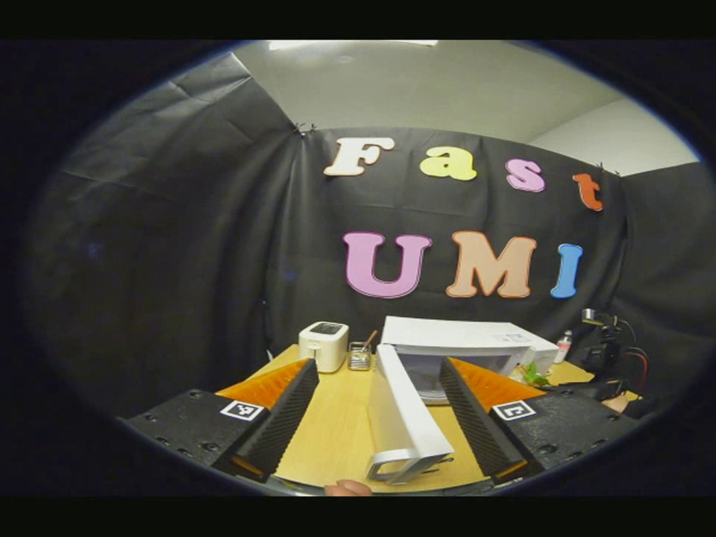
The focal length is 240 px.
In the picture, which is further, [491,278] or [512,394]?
[491,278]

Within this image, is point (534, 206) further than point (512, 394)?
Yes

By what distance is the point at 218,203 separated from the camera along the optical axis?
0.654m

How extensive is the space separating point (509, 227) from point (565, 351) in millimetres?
608

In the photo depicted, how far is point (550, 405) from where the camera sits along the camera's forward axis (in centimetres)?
5.2

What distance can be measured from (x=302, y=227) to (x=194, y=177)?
1.531 feet

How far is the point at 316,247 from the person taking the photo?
88.0 cm

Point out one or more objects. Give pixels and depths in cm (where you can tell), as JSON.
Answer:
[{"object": "small jar", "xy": [359, 355], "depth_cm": 80.0}, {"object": "swung-out microwave door", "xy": [402, 418]}]

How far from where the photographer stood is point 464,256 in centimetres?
79.0

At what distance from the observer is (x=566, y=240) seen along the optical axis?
27.59 inches

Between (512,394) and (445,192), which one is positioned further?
(445,192)

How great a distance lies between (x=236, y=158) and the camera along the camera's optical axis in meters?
0.669

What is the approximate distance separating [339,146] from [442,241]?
58.9 centimetres

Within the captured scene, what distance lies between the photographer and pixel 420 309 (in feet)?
2.720

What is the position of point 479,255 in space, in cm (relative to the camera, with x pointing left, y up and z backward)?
(-43.6, 5.7, -78.0)

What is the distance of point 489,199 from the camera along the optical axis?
2.495 feet

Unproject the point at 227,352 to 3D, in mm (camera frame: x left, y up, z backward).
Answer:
(492, -343, -739)

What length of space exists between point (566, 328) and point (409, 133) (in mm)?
1144
